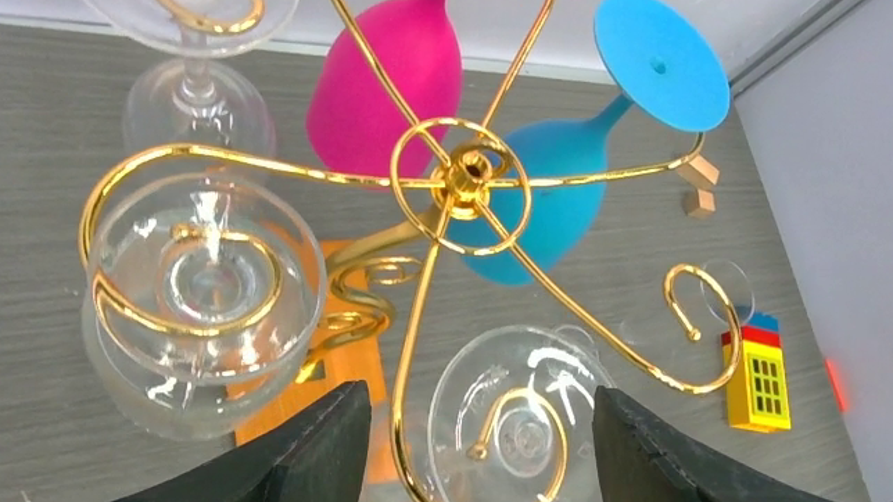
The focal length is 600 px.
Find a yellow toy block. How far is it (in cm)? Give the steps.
Position in the image: (759, 383)
Edges: (753, 342), (760, 432)
Size in the image = √((760 - 753)² + (432 - 342)²) = 90 px
Physical size ≈ 10.3 cm
Depth = focal length · physical size / size in the image = 600 · 10.3 / 90 = 68.7 cm
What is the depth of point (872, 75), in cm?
73.2
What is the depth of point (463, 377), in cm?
18.0
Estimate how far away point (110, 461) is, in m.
0.42
